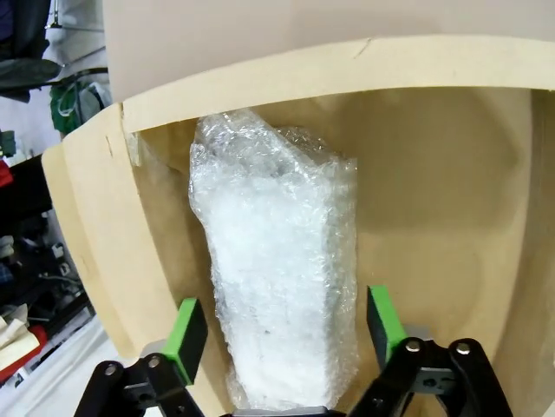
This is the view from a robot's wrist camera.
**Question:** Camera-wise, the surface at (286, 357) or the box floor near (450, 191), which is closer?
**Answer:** the surface at (286, 357)

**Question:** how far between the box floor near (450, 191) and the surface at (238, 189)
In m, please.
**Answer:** 0.123 m

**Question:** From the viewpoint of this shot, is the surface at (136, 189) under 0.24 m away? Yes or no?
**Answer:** yes

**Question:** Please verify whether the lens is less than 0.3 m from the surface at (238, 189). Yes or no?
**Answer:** yes

